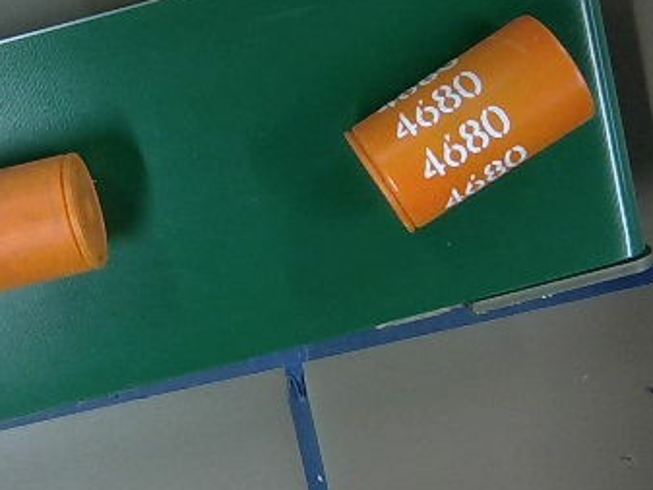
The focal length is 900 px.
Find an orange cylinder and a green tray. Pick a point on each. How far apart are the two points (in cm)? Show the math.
Orange cylinder: at (22, 225), depth ≈ 33.7 cm
Green tray: at (208, 101), depth ≈ 35.9 cm
Offset across the image ≈ 8.4 cm
Depth offset = 35.9 - 33.7 = 2.2 cm
Straight-line distance = √(offset across the image² + depth offset²) = √(8.4² + 2.2²) = 8.7 cm
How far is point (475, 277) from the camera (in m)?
0.374
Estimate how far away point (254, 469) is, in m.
0.465
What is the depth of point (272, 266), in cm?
37.1
